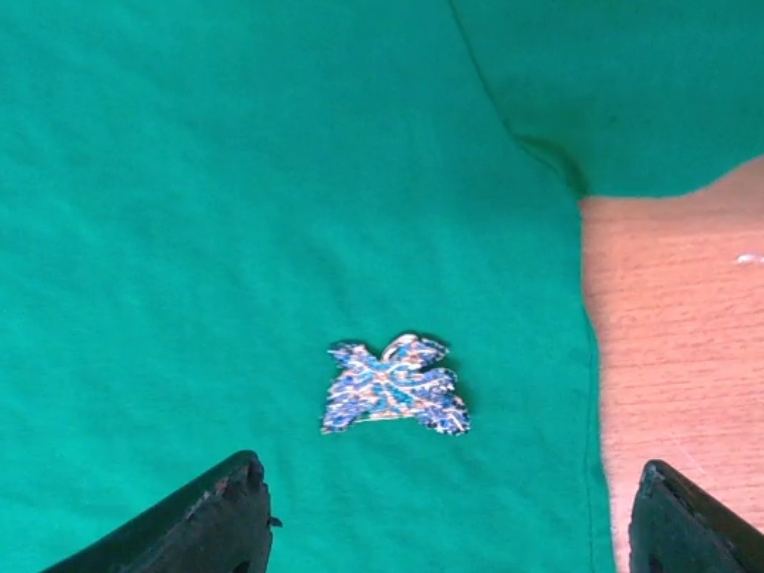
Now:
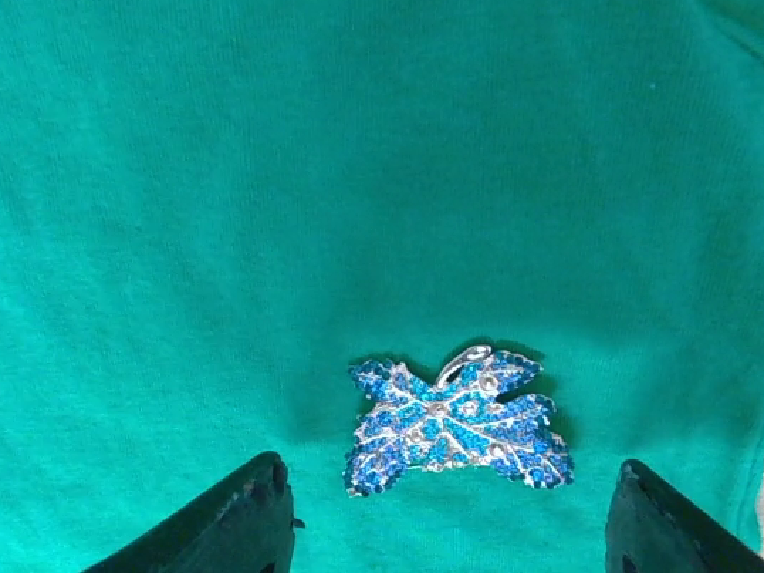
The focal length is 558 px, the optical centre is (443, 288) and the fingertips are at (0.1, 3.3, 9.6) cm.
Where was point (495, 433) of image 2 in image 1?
[417, 393]
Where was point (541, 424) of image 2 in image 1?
[448, 389]
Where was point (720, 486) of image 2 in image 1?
[568, 439]
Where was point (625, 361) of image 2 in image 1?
[499, 349]
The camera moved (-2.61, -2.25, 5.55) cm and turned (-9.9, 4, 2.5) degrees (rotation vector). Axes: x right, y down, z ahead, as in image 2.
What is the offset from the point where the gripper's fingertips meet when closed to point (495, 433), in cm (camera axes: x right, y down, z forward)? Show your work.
Same point in image 1: (417, 393)
Lens distortion: small
With the camera's turn undone = (417, 393) rotated by (9.9, -4, -2.5) degrees = (381, 298)
Disparity in y = 298 - 433 = -135 px
Pixels from centre = 298 - 288 = 10 px
Depth = (focal length * move down - pixels from centre * move ahead) / disparity = (558 * (-2.25) - 10 * 5.55) / (-135) = (-1255.5 - 55.5) / (-135) = -1311 / (-135) = 9.7 cm
Right of the camera = (x - centre x) * depth / focal length = (495 - 443) * 9.7 / 558 = 0.9 cm
Down from the camera = (y - centre y) * depth / focal length = (433 - 288) * 9.7 / 558 = 2.5 cm
From the fingertips = (right, down, depth) - fingertips = (0.9, 2.5, 9.7) - (0.1, 3.3, 9.6) = (0.8, -0.8, 0.1) cm
Between the fingers? maybe
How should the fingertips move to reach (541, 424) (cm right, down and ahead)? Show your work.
Same point in image 1: (448, 389)
Lens distortion: small
With the camera's turn undone = (448, 389) rotated by (9.9, -4, -2.5) degrees = (411, 292)
Disparity in y = 292 - 424 = -132 px
Pixels from centre = 292 - 288 = 4 px
Depth = (focal length * move down - pixels from centre * move ahead) / disparity = (558 * (-2.25) - 4 * 5.55) / (-132) = (-1255.5 - 22.2) / (-132) = -1277.7 / (-132) = 9.7 cm
Right of the camera = (x - centre x) * depth / focal length = (541 - 443) * 9.7 / 558 = 1.7 cm
Down from the camera = (y - centre y) * depth / focal length = (424 - 288) * 9.7 / 558 = 2.4 cm
From the fingertips = (right, down, depth) - fingertips = (1.7, 2.4, 9.7) - (0.1, 3.3, 9.6) = (1.6, -0.9, 0.1) cm
Between the fingers? maybe
